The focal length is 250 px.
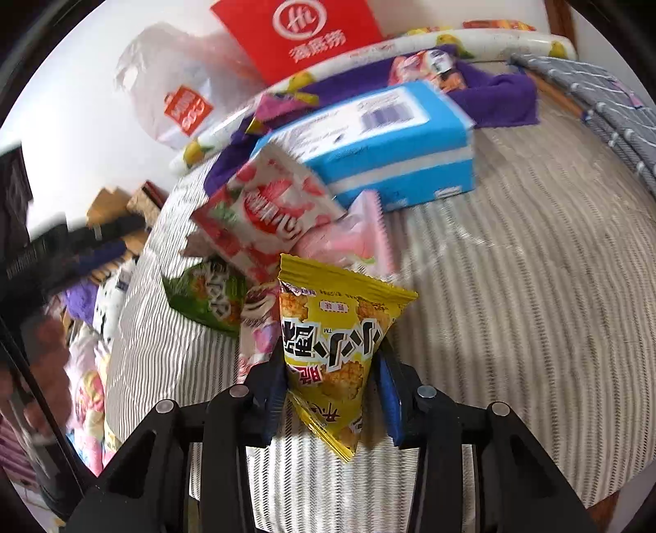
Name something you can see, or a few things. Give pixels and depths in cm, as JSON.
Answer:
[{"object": "pink packet", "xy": [352, 238], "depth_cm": 14.0}, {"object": "yellow snack packet", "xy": [335, 324], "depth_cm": 9.1}, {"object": "red-and-white strawberry packet", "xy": [263, 217], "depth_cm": 13.7}, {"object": "green packet", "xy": [205, 295], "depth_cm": 16.1}]

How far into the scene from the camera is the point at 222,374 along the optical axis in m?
0.165

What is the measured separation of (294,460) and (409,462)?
0.212ft

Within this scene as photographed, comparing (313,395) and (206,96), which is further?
(206,96)

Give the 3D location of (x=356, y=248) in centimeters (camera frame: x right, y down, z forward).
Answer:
(1.3, -1.6, 13.7)

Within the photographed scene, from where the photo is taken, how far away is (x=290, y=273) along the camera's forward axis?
8.8cm

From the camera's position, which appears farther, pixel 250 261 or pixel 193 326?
pixel 193 326

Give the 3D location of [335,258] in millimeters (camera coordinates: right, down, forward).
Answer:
(1, -11, 143)

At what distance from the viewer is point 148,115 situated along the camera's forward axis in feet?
1.077

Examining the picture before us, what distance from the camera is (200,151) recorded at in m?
0.395

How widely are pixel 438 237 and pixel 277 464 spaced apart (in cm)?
16.9

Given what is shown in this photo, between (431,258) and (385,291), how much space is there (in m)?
0.057

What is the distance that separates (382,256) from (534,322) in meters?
0.093

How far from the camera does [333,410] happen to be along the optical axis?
0.090 metres

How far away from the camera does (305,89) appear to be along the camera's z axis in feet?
1.029

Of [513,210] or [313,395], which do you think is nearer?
[313,395]

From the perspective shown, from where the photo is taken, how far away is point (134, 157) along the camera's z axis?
54.9 centimetres

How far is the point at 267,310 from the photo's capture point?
14.2 centimetres
